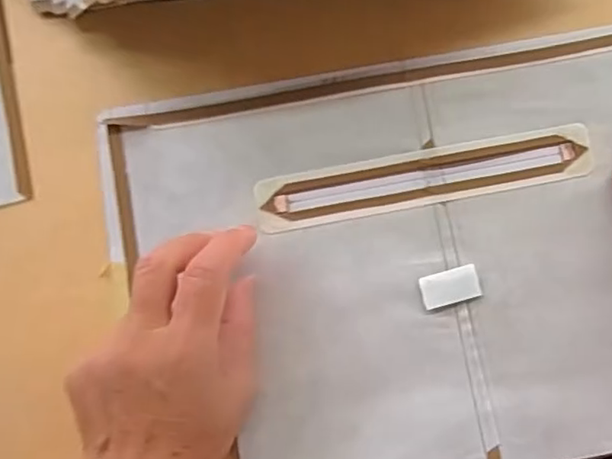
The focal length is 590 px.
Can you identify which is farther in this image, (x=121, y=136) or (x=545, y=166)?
(x=121, y=136)

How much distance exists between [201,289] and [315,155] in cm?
10.7

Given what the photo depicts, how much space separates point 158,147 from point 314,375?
161mm

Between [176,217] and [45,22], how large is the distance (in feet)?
0.48

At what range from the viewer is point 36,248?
1.228ft

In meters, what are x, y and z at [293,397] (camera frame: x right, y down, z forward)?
(-0.005, 0.094, 0.334)

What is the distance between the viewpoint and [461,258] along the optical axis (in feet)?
1.09

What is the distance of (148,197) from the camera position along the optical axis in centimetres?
36.9

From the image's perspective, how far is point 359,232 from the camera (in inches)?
13.62

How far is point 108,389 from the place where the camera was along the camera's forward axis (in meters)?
0.30

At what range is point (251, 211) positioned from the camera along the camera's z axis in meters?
0.36

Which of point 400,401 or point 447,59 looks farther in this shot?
point 447,59

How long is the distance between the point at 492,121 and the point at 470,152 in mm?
23

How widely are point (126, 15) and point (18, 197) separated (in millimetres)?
126

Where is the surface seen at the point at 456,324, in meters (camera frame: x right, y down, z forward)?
(0.086, 0.054, 0.326)

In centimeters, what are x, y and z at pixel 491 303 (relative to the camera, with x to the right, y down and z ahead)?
(10.7, 4.2, 32.5)

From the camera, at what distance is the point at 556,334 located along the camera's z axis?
31.8cm

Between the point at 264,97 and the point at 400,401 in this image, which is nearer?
the point at 400,401

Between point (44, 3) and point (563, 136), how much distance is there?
0.32 meters

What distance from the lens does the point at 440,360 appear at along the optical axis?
0.32 meters

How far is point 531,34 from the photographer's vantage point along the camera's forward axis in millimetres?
352
